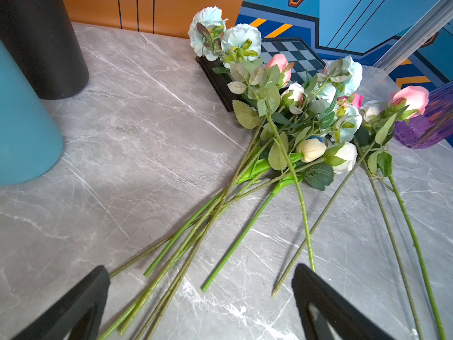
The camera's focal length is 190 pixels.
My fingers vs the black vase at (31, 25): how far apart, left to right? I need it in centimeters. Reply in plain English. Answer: Seen from the wrist camera, the black vase at (31, 25) is offset from the fingertips by 19.5 cm left.
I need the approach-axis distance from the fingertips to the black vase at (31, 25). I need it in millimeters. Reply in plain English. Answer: To be level with the black vase at (31, 25), the gripper must still advance 199 mm.
